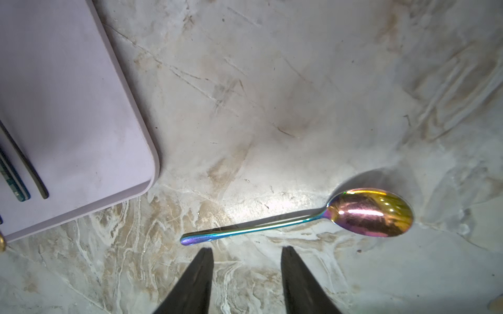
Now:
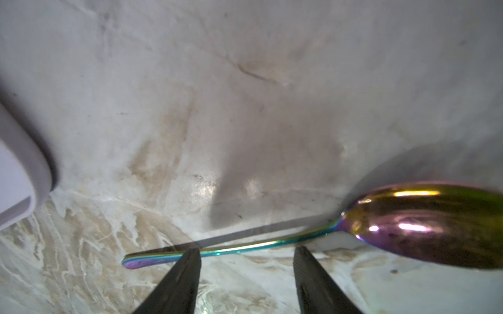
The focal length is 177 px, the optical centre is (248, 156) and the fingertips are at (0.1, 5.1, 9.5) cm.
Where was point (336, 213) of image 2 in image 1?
[323, 207]
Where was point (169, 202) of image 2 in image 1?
[226, 195]
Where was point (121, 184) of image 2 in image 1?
[199, 182]
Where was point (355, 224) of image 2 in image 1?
[333, 214]
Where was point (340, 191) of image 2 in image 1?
[325, 194]
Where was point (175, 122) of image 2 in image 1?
[241, 150]
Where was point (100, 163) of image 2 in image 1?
[190, 168]
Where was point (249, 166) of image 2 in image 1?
[276, 176]
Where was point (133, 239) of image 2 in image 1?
[193, 221]
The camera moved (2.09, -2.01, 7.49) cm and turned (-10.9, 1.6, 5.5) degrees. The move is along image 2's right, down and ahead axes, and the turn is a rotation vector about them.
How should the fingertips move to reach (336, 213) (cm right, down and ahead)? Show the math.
Match in image 1: (323, 207)
Lens distortion: small
With the camera's turn undone = (323, 207) rotated by (10.9, -1.6, -5.5) degrees = (318, 165)
Shift in y = 165 - 213 = -48 px
Pixels from centre = 165 - 156 = 9 px
Depth = (focal length * move down - pixels from centre * move ahead) / shift = (177 * (-2.01) - 9 * 7.49) / (-48) = (-355.77 - 67.41) / (-48) = -423.18 / (-48) = 8.8 cm
Right of the camera = (x - centre x) * depth / focal length = (336 - 248) * 8.8 / 177 = 4.4 cm
Down from the camera = (y - centre y) * depth / focal length = (213 - 156) * 8.8 / 177 = 2.8 cm
Offset = (right, down, depth) - fingertips = (4.4, 2.8, 8.8) - (0.1, 5.1, 9.5) = (4.3, -2.3, -0.7) cm
Between the fingers? no
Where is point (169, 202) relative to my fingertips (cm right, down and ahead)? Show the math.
Match in image 1: (226, 195)
Lens distortion: small
With the camera's turn undone = (226, 195) rotated by (10.9, -1.6, -5.5) degrees = (224, 163)
Shift in x = 224 - 169 = 55 px
Pixels from centre = 224 - 248 = -24 px
Depth = (focal length * move right - pixels from centre * move ahead) / shift = (177 * 2.09 - (-24) * 7.49) / 55 = (369.93 - (-179.76)) / 55 = 549.69 / 55 = 10.0 cm
Right of the camera ~ -4.4 cm
Down from the camera ~ 2.4 cm
Offset = (right, down, depth) - fingertips = (-4.4, 2.4, 10.0) - (0.1, 5.1, 9.5) = (-4.5, -2.7, 0.5) cm
Between the fingers? no
